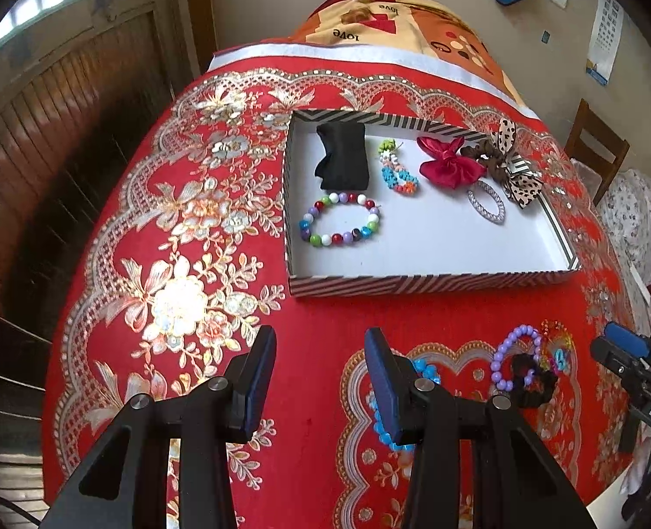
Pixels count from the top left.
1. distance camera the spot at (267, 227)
23.9cm
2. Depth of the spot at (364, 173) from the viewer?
24.8cm
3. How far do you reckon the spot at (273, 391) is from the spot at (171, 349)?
8.8cm
